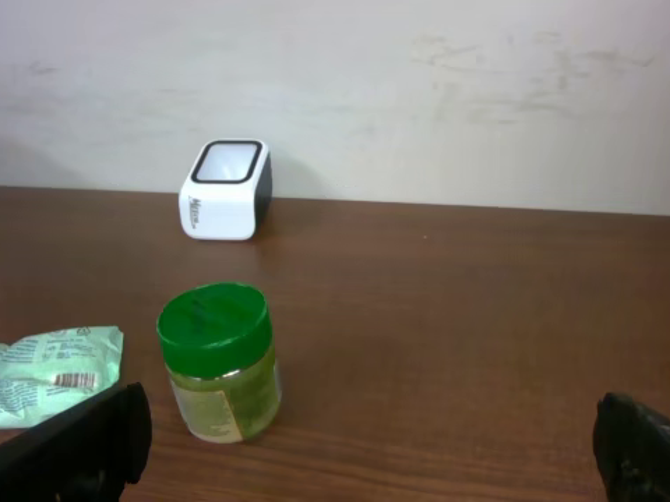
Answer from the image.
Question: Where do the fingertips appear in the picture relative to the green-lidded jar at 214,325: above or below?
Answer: below

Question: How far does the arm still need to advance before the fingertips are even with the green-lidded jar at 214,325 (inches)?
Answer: 5.8 inches

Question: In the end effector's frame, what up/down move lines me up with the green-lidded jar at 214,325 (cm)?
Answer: down 7.7 centimetres

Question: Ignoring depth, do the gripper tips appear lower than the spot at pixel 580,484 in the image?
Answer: no

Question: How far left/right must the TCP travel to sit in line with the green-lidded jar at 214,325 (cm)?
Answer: left 8.5 centimetres

